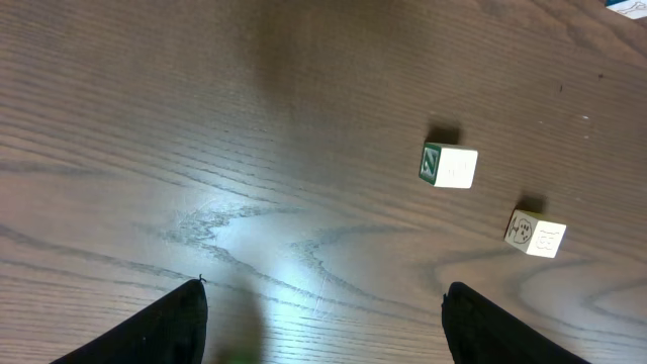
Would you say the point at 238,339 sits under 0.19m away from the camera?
no

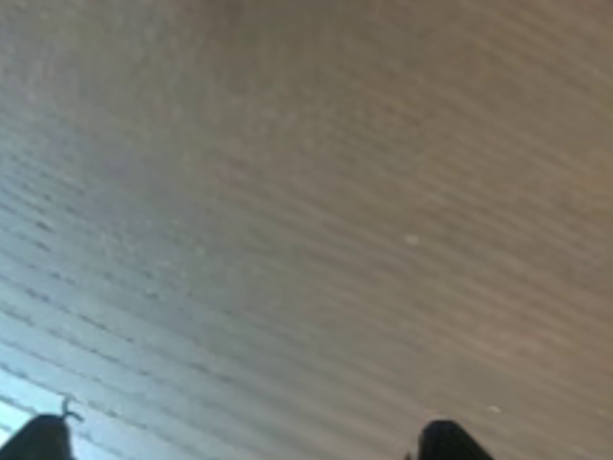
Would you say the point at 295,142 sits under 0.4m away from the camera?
yes

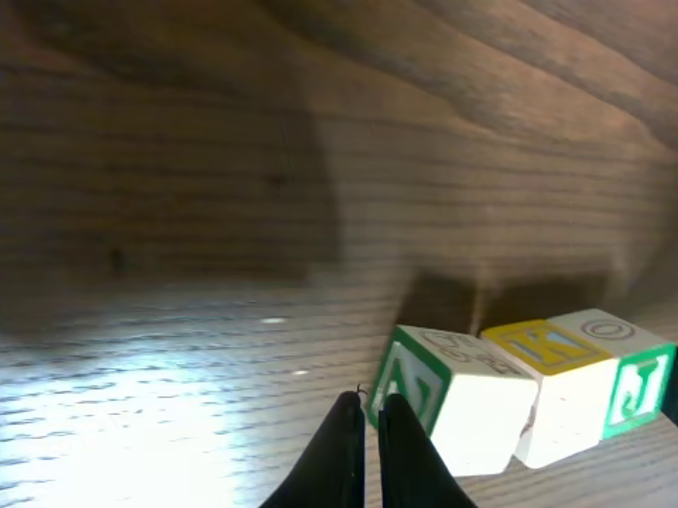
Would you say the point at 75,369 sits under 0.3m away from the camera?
yes

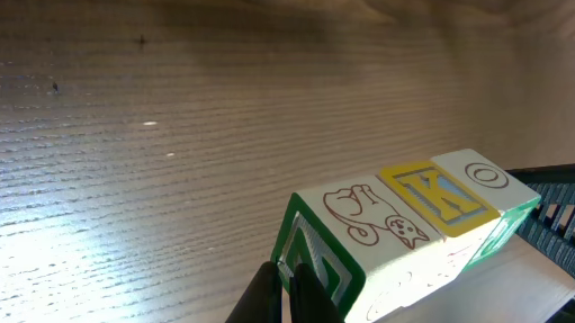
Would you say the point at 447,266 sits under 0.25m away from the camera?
yes

